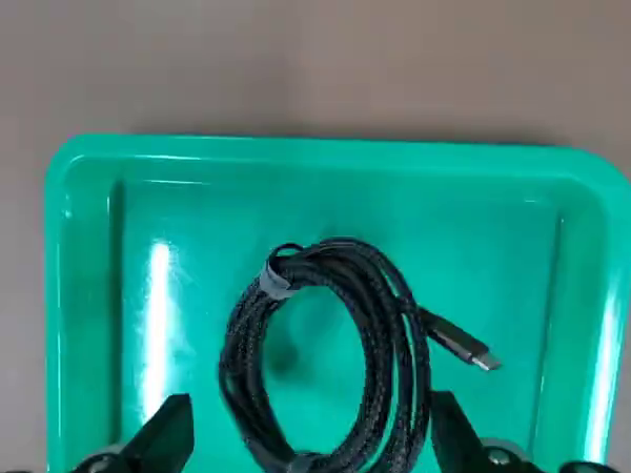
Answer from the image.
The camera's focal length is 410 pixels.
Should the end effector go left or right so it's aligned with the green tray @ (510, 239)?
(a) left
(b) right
b

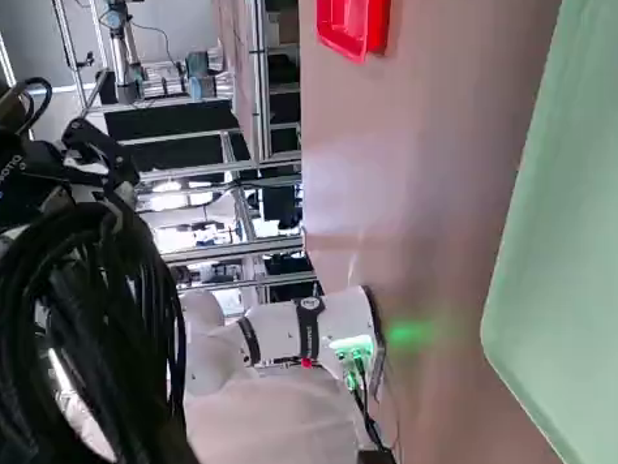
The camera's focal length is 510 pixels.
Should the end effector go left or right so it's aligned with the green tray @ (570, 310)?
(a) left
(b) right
b

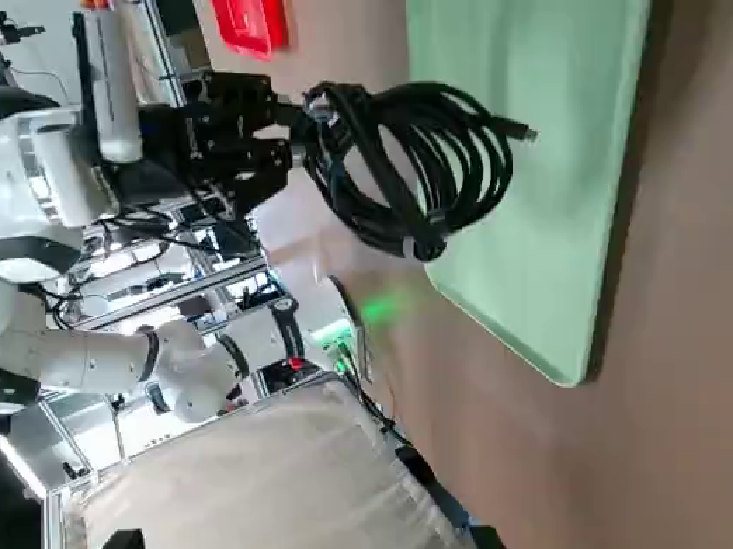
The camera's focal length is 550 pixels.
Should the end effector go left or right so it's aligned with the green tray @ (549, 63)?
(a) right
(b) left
a

